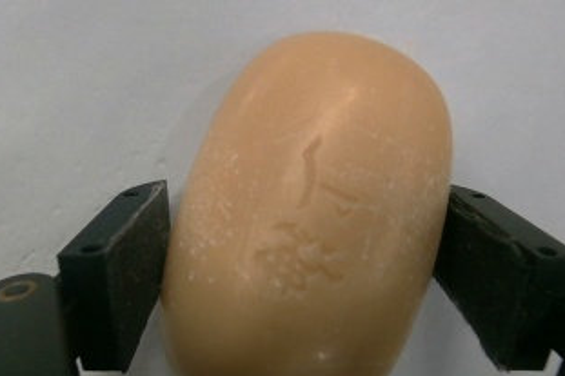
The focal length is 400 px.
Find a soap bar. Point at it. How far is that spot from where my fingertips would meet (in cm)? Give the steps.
Where the fingertips would meet: pixel (291, 201), depth: about 10.8 cm
Soap bar: pixel (307, 226), depth: about 7.1 cm
Forward = object depth - fingertip depth = 7.1 - 10.8 = -3.7 cm
Right of the fingertips: about 0.1 cm
Down from the fingertips: about 0.6 cm
Straight-line distance = sqrt(forward^2 + right^2 + down^2) = sqrt((-3.7)^2 + 0.1^2 + 0.6^2) = 3.7 cm
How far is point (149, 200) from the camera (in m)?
0.085
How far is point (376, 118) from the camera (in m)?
0.075
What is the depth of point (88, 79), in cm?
11.0
